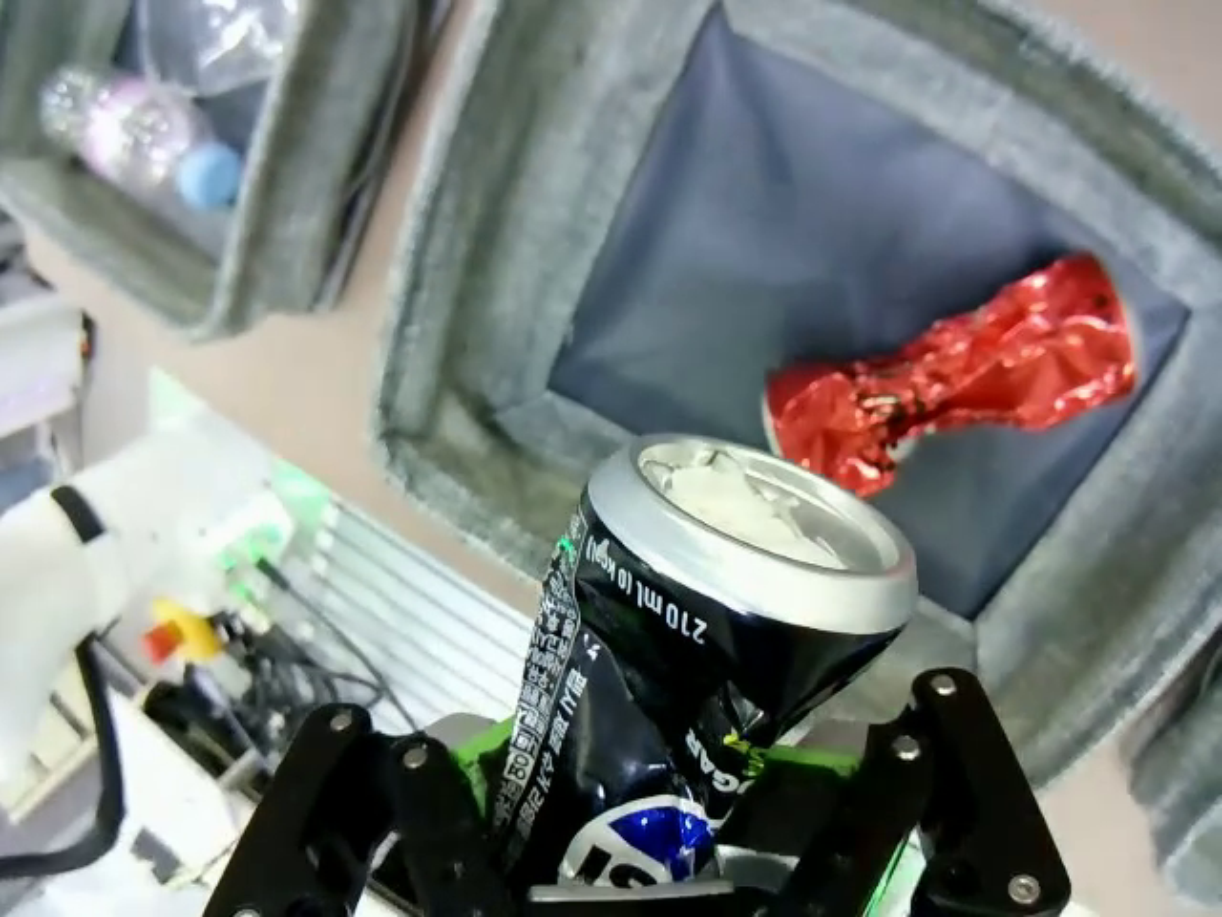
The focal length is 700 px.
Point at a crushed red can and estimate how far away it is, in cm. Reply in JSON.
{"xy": [1041, 354], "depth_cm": 18.1}
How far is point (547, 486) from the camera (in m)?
0.282
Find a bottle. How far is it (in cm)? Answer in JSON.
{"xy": [138, 132], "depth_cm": 25.9}
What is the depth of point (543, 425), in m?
0.288
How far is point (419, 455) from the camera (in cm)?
24.5
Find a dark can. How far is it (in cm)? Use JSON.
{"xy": [722, 587], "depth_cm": 8.8}
